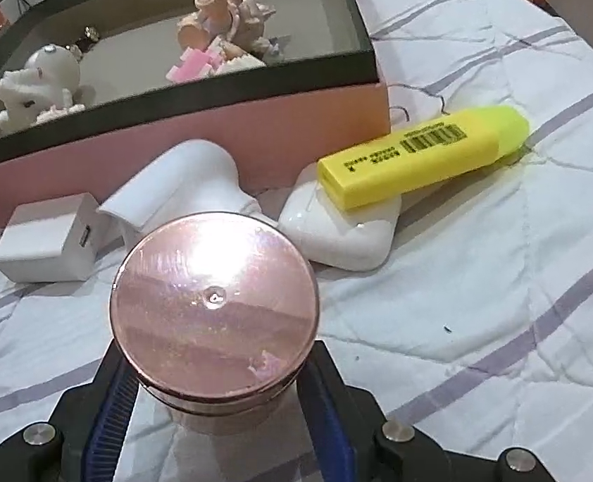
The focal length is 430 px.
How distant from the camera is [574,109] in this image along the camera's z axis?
18.2 cm

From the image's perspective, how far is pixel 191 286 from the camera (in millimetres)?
89

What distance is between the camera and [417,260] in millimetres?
153

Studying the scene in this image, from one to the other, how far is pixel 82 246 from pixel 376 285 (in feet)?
0.42

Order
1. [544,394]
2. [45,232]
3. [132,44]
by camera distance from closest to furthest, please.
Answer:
[544,394]
[45,232]
[132,44]

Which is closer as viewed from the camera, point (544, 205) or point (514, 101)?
point (544, 205)

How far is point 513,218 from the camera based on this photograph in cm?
15.5

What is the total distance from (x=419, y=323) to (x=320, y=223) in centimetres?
4.8

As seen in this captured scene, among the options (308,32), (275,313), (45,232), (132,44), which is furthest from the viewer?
(132,44)

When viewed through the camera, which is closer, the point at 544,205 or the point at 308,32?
the point at 544,205

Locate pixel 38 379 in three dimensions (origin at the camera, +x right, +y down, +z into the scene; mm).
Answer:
(-104, 58, 150)

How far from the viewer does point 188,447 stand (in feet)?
0.42

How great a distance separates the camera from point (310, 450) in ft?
0.40

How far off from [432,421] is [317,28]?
23.9 cm

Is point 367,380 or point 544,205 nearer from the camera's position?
point 367,380

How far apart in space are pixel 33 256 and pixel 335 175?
0.14 meters

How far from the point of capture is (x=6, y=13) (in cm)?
95.3

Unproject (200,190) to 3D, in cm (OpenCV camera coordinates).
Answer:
(-3.1, -1.7, 14.0)

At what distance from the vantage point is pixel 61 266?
17.0cm

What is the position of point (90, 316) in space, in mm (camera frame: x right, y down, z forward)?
(-85, 32, 166)

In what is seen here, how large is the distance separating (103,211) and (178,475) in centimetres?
8.9

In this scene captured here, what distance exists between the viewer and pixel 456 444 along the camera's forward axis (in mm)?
113

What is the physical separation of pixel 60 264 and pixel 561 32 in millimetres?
321
